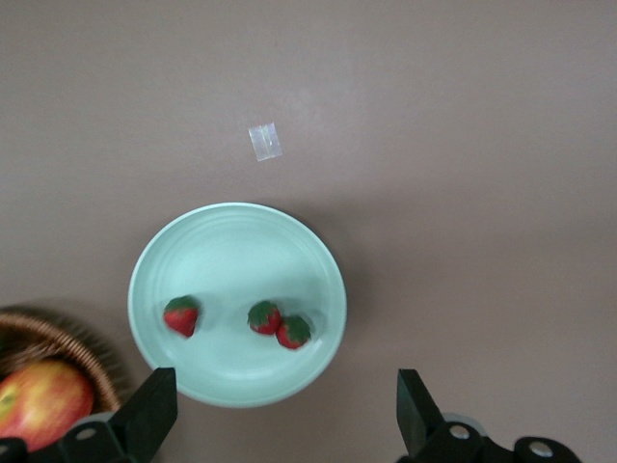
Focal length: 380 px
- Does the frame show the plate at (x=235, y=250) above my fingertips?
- yes
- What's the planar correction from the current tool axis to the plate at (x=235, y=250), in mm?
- left by 62mm, up by 32mm
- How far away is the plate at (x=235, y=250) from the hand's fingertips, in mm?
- 206mm
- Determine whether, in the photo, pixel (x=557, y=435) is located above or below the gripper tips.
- below
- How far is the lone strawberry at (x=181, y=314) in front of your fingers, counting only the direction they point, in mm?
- 172mm
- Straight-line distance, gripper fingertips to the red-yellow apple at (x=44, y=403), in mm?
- 262mm
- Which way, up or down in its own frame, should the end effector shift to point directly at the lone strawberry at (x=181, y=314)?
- down
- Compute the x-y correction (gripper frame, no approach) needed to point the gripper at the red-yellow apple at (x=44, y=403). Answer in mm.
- left by 209mm, down by 88mm
